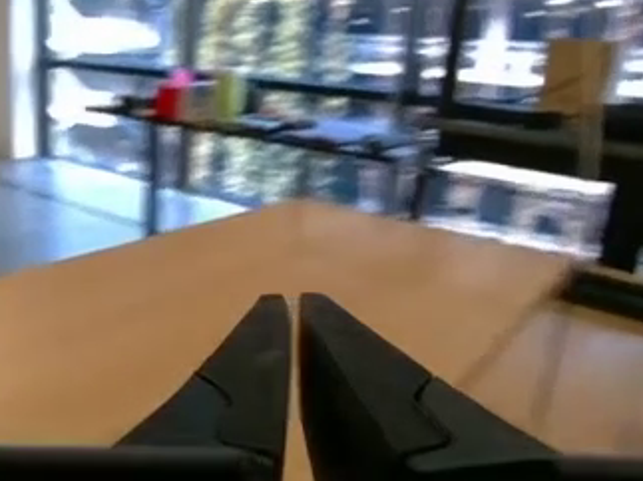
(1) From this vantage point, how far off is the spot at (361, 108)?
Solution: 144.0 in
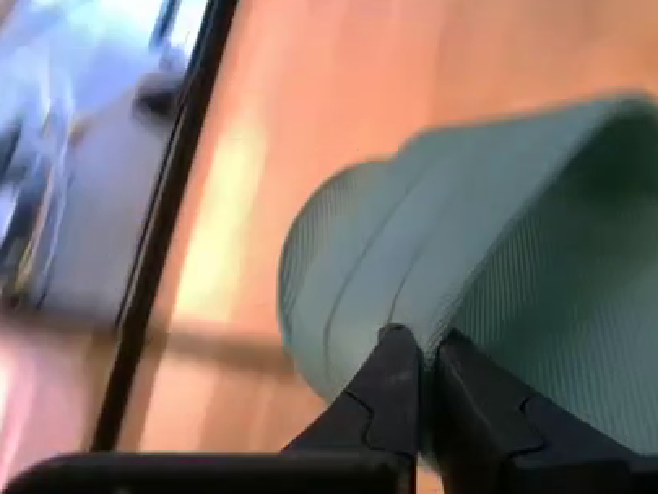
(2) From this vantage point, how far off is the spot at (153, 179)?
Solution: 19.4 in
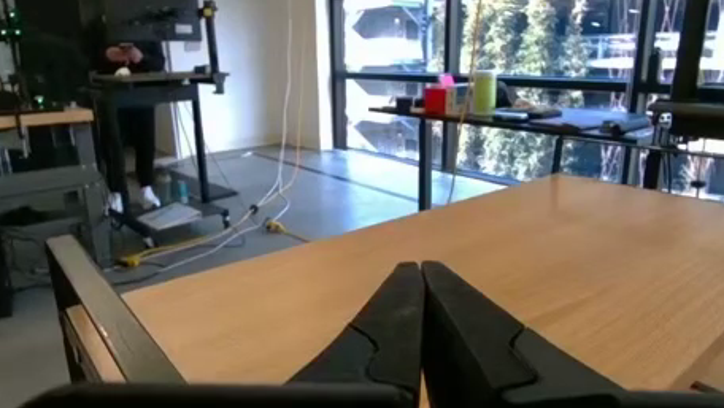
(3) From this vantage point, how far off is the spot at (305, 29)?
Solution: 200.0 in
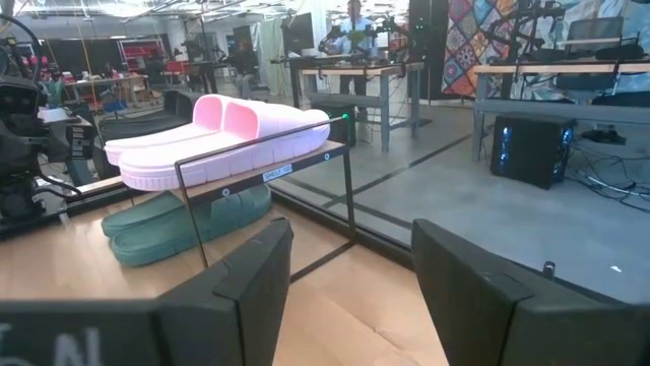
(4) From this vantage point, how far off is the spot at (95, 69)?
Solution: 152.2 in
